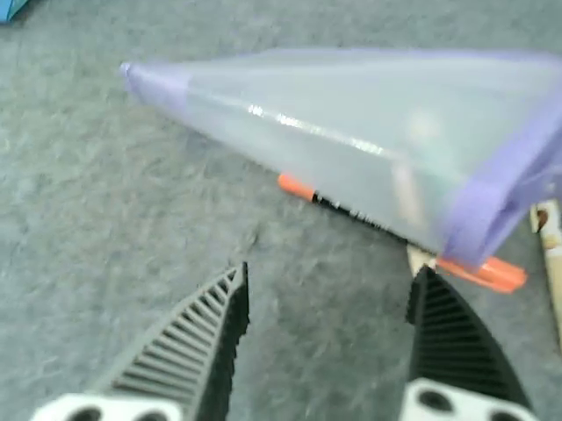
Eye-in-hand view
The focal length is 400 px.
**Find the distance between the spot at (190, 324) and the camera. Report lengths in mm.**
99 millimeters

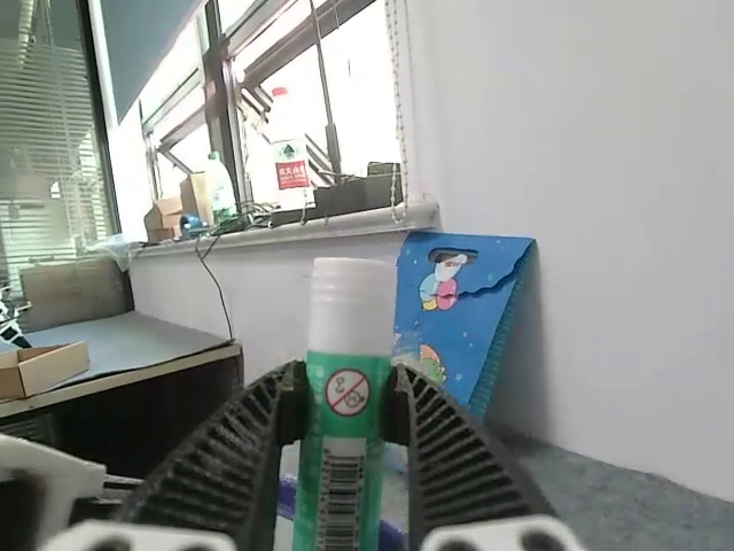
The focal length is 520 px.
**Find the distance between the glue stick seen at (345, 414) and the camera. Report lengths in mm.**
124 millimeters

